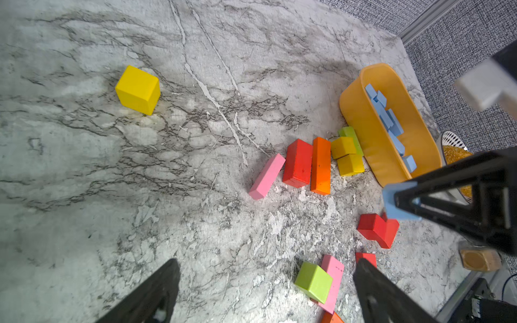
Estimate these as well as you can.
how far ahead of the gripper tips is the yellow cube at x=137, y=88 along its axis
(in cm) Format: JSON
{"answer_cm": 13.2}
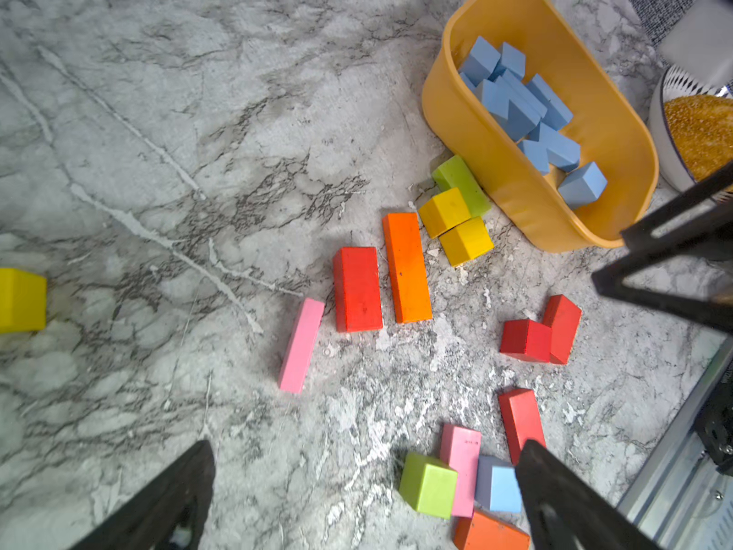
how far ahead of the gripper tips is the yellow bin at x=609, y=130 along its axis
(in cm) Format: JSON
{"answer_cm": 29.7}
